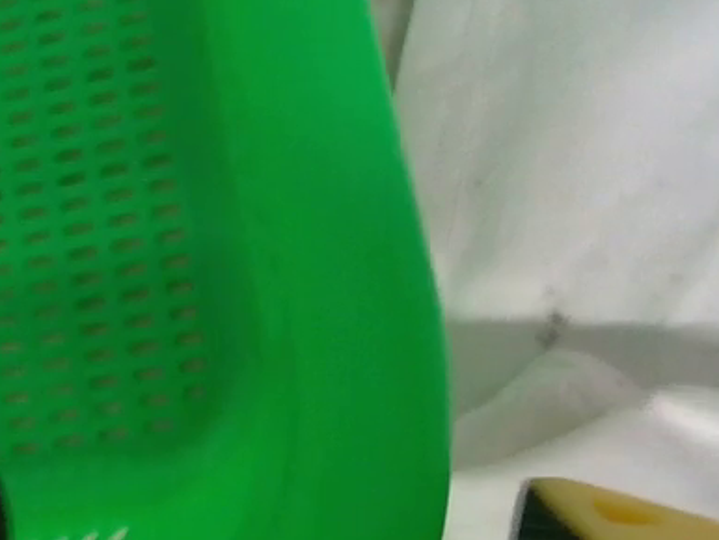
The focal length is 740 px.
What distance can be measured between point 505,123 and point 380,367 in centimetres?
11.3

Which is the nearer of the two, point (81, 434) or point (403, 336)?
point (403, 336)

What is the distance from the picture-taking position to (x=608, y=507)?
0.287 ft

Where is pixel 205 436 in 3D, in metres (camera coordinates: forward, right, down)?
(0.175, -0.037, 0.040)

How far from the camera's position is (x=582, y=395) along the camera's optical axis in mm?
179

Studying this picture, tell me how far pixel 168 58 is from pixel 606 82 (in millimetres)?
108

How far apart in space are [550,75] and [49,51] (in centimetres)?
12.9

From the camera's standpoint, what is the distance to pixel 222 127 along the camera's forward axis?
0.587 ft

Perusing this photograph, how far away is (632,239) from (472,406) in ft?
0.178

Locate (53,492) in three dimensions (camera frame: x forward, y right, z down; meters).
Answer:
(0.175, -0.076, 0.056)

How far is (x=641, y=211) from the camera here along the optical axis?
0.182 metres

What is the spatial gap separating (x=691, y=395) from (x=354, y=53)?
0.128 m

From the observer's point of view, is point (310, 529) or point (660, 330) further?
point (660, 330)

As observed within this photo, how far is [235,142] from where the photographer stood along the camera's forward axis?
17.8 centimetres

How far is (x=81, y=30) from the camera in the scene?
18.5 centimetres

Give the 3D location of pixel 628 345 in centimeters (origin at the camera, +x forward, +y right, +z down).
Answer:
(18.0, 6.1, 1.7)

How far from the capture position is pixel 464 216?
183mm

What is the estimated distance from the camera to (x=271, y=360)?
173 millimetres

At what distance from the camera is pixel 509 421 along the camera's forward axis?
17.9 centimetres

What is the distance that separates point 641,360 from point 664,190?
40mm

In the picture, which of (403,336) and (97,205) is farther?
(97,205)
